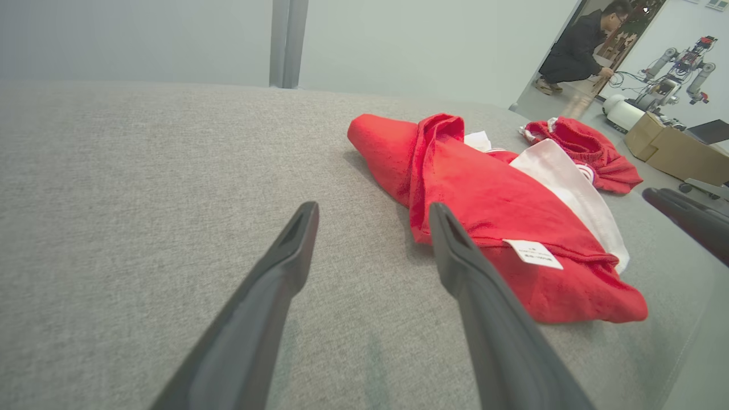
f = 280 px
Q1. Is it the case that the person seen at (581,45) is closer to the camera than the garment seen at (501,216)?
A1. Nope.

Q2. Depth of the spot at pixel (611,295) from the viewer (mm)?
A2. Approximately 178 millimeters.

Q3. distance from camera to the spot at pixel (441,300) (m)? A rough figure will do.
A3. Approximately 0.18 meters.

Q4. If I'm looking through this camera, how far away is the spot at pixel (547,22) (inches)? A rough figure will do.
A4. Approximately 37 inches.

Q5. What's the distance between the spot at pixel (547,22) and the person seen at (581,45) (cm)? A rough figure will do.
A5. Approximately 242 centimeters.

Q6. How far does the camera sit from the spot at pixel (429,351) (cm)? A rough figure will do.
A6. Approximately 16 centimeters.

